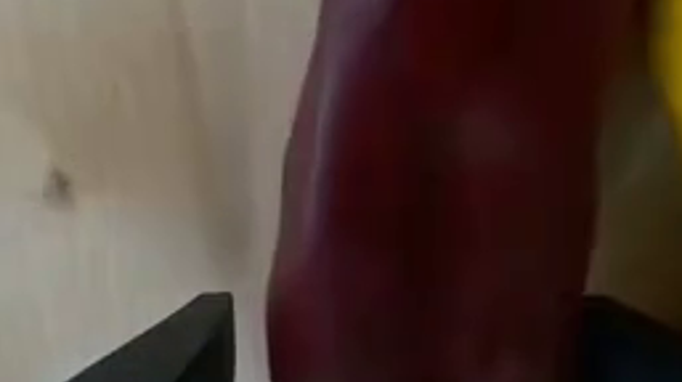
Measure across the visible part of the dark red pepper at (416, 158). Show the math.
Physical span ≈ 3.1 cm
Edges: (289, 135), (595, 191)
Apparent span = √((595 - 289)² + (191 - 135)²) = 311 px
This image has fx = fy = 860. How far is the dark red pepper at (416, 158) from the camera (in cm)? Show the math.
Depth = focal length · physical span / apparent span = 860 · 3.1 / 311 = 8.6 cm
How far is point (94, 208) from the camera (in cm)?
11.2
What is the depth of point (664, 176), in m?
0.114
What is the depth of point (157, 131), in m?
0.108
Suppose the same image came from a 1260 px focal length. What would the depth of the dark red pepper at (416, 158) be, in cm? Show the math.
Depth = focal length · physical span / apparent span = 1260 · 3.1 / 311 = 12.6 cm
